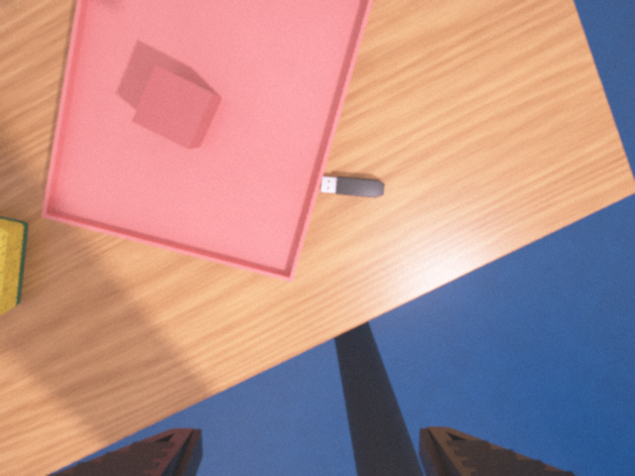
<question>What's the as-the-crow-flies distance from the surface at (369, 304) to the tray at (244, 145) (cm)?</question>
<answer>17.0</answer>
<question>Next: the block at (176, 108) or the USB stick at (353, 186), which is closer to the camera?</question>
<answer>block</answer>
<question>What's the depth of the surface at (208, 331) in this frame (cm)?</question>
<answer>40.7</answer>
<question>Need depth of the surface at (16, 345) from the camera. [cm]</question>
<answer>40.3</answer>
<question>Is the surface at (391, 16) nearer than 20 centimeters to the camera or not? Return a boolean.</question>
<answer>false</answer>
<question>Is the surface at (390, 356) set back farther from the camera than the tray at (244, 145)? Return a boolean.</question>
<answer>true</answer>
